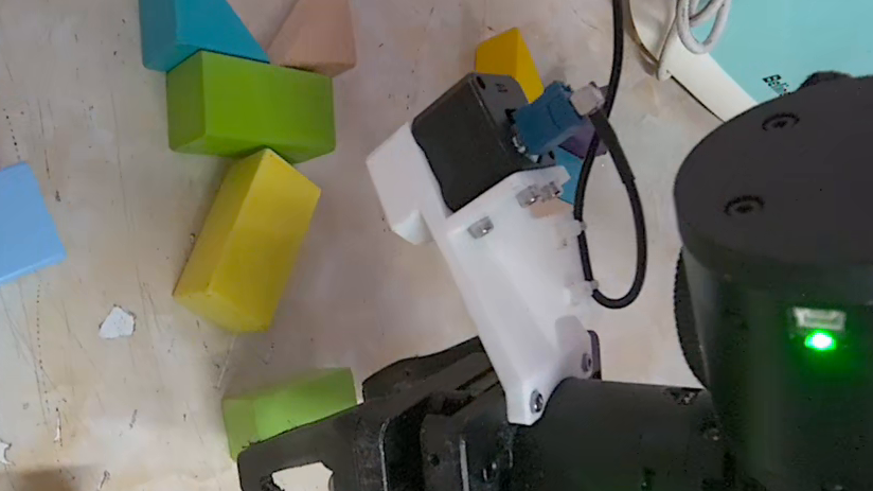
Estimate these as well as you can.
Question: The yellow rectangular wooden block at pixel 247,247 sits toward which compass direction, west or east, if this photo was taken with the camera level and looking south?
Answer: east

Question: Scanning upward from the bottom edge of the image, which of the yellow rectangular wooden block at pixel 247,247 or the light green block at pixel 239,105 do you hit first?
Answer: the yellow rectangular wooden block

